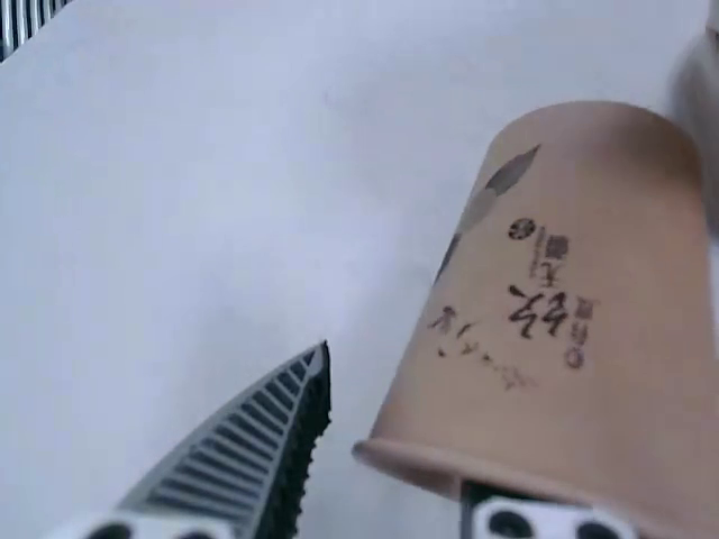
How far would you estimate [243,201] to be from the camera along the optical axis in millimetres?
217

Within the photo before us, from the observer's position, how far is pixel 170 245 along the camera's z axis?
9.04 inches

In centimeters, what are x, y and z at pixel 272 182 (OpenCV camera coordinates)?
(-3.7, -3.7, 21.2)

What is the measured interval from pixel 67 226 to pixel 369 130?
17.3cm

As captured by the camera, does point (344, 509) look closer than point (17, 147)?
Yes

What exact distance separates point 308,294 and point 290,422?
0.305 ft

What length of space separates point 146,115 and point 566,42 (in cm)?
19.6

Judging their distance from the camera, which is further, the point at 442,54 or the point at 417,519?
the point at 442,54

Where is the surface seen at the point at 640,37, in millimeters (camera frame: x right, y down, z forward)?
(88, -73, 159)

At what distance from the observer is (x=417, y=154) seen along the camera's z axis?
0.185 meters

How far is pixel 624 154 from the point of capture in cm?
11.1

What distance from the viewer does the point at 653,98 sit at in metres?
0.154

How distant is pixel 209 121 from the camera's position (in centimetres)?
23.6

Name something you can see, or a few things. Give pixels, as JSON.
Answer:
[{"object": "paper cup", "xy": [562, 303]}]

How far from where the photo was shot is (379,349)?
0.175 m

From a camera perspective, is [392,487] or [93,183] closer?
[392,487]

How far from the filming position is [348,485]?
0.170 metres

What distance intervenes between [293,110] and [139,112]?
9.6cm
